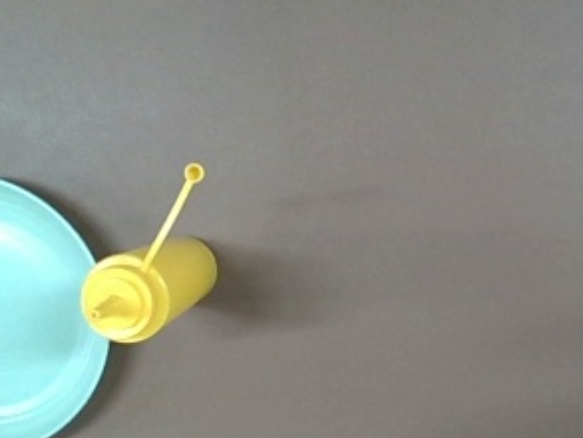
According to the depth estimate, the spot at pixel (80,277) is 55.3 centimetres from the camera.
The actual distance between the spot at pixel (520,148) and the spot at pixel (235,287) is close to 22.2 centimetres.
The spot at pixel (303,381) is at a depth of 55.2 centimetres.
